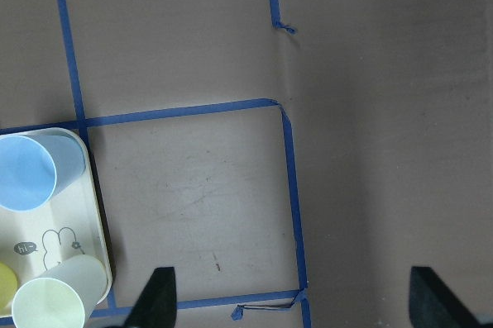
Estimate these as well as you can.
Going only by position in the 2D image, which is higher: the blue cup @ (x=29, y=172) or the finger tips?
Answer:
the blue cup @ (x=29, y=172)
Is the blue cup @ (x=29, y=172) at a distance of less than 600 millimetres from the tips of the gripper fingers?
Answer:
yes
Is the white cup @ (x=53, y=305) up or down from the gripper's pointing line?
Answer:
down
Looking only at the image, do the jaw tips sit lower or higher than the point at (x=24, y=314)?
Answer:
higher
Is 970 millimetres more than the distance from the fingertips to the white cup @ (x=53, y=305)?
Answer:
yes
